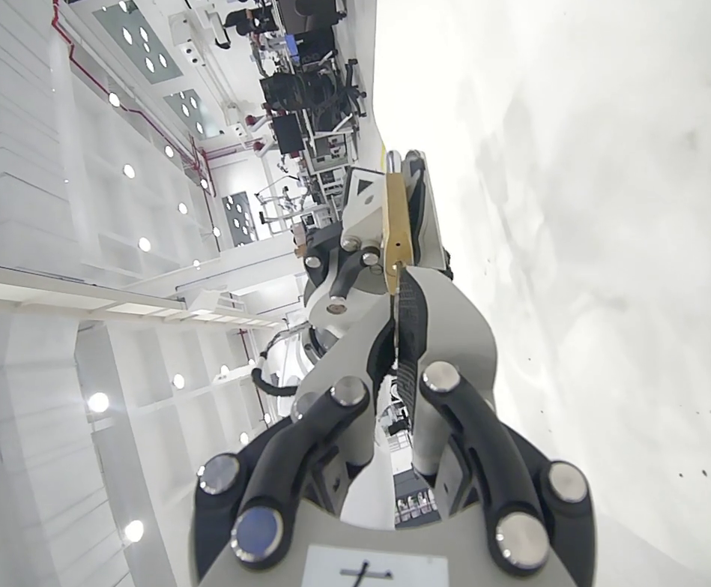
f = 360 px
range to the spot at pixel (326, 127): 4.7 meters
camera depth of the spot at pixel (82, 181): 3.9 meters
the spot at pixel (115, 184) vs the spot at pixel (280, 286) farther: The spot at pixel (280, 286)
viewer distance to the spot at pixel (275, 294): 6.4 meters
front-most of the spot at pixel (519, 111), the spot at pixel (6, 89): The spot at pixel (519, 111)
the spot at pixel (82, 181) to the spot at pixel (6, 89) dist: 1.0 meters
